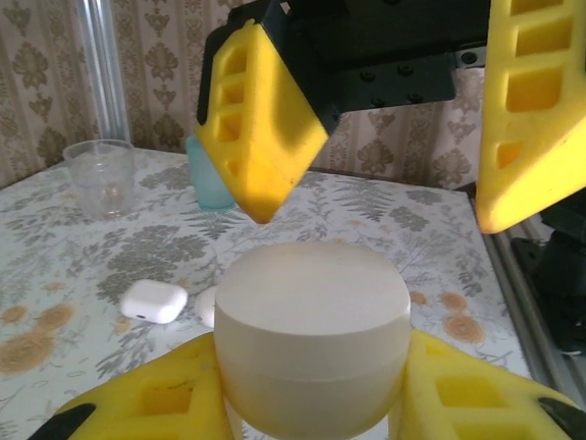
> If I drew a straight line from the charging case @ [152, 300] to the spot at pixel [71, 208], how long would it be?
About 276 millimeters
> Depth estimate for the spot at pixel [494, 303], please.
About 425 millimeters
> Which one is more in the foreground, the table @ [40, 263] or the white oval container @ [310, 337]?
The white oval container
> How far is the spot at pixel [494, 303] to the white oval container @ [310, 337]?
About 429 millimeters
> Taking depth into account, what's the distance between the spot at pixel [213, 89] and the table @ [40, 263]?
About 419 millimeters
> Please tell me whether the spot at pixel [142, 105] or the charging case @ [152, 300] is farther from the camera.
The spot at pixel [142, 105]
